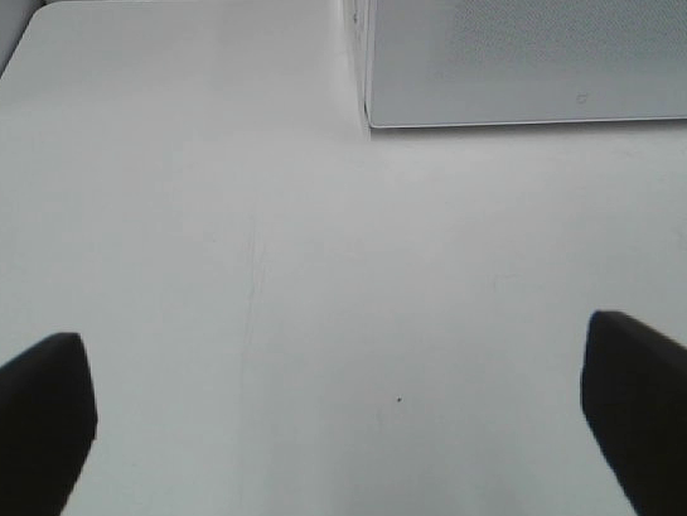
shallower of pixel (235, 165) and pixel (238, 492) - pixel (238, 492)
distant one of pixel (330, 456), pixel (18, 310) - pixel (18, 310)
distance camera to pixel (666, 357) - 3.9 inches
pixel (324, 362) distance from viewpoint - 15.8 inches
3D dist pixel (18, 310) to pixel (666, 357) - 16.8 inches
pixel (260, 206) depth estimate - 19.1 inches
